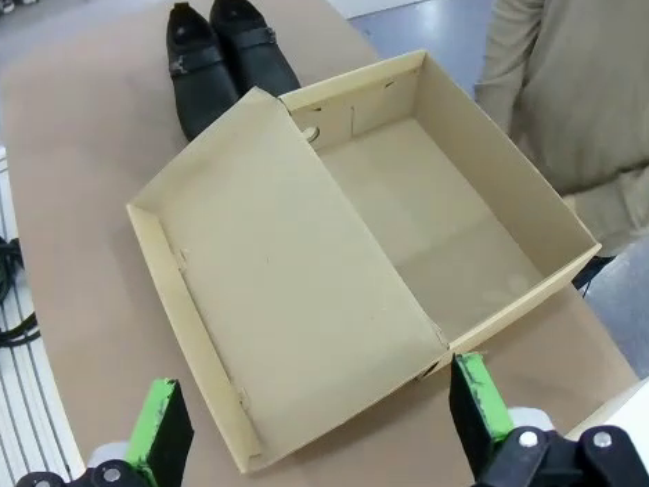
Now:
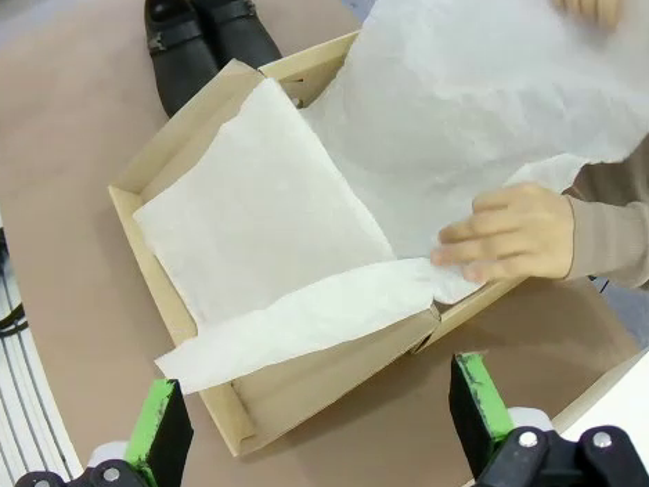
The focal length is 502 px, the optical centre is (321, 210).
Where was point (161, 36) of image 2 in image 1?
[183, 59]
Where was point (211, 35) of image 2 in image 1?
[231, 60]
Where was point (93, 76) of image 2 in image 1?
[113, 94]
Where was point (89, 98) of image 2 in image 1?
[108, 116]
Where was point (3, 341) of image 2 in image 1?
[12, 350]
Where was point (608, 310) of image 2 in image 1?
[609, 342]
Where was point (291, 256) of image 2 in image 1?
[305, 281]
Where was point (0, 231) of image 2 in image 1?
[14, 242]
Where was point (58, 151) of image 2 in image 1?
[77, 167]
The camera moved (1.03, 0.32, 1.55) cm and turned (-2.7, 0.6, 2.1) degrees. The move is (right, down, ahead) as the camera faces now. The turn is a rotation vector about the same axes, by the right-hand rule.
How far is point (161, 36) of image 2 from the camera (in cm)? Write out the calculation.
Match in image 1: (183, 59)
Lens distortion: too large to triangulate
Estimated depth ≈ 61.7 cm
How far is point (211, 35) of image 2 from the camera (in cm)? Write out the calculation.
Match in image 1: (231, 60)
Lens distortion: too large to triangulate
Estimated depth ≈ 64.9 cm
